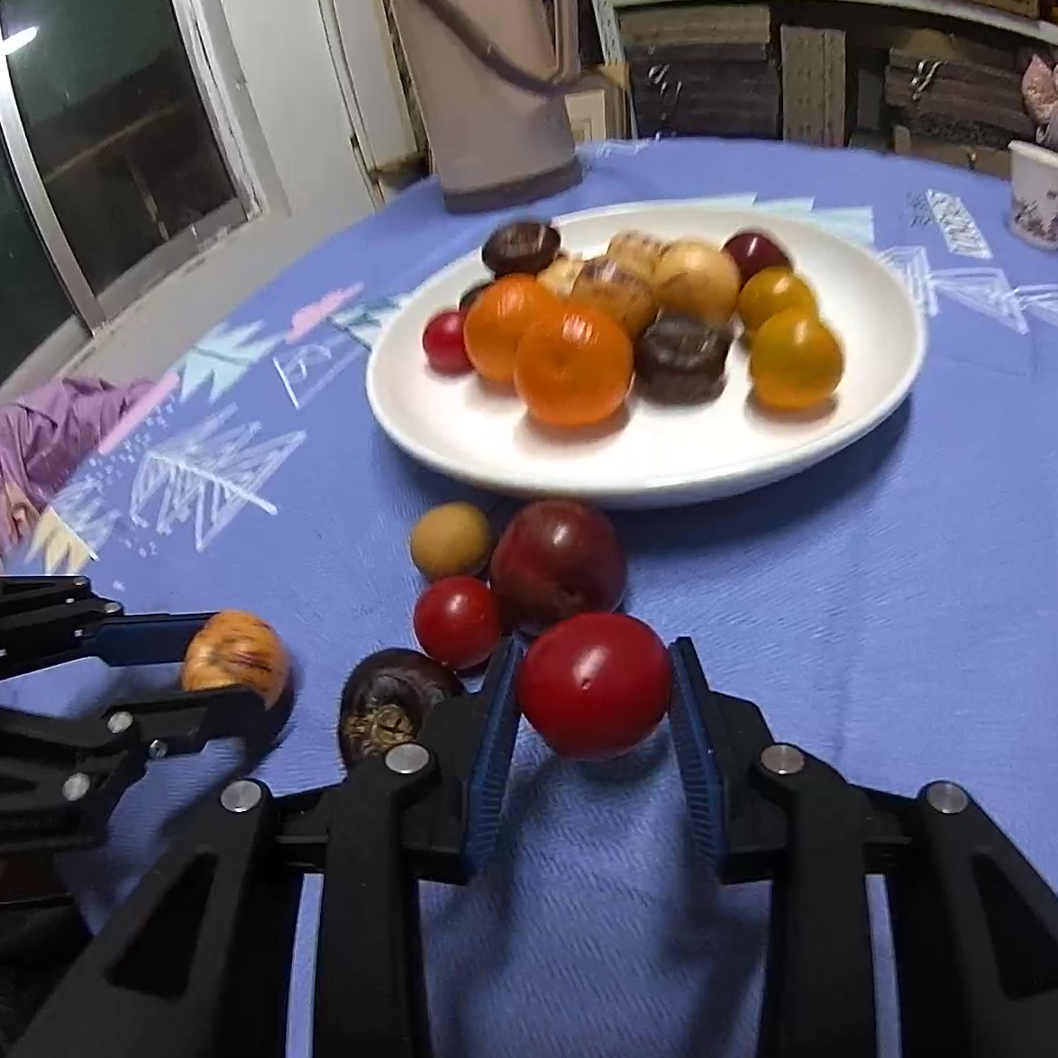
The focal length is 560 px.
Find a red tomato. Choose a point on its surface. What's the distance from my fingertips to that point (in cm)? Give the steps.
Where the fingertips would meet: at (596, 671), depth ≈ 12.9 cm
Red tomato: at (597, 685), depth ≈ 10.4 cm
Forward = object depth − fingertip depth = 10.4 − 12.9 = -2.5 cm
Right of the fingertips ≈ 0.0 cm
Down from the fingertips ≈ -0.4 cm
Distance = √(forward² + right² + down²) = √((-2.5)² + 0.0² + (-0.4)²) = 2.5 cm
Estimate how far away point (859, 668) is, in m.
0.143
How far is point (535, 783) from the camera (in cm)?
13.9
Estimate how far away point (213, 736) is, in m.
0.128
